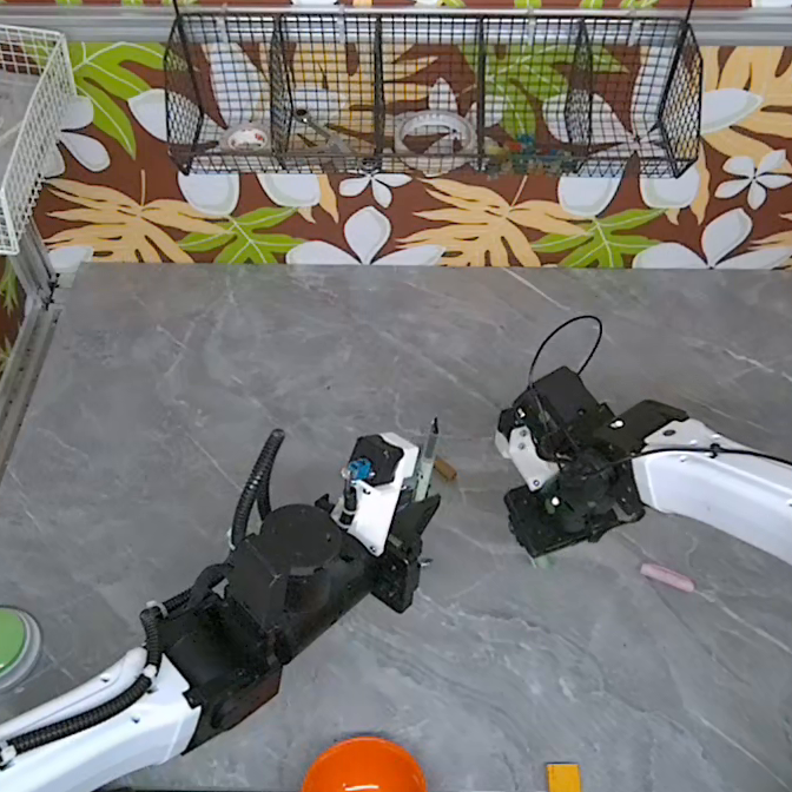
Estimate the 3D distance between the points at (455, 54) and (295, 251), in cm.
40.3
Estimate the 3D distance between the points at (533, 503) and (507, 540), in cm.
15.8
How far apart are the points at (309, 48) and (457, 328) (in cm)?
41.1
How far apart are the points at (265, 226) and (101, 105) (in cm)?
25.9
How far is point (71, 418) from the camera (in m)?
1.10
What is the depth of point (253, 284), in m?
1.23
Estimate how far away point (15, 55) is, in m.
0.95
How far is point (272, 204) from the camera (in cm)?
117.4
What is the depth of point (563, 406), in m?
0.76
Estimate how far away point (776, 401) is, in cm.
110.3
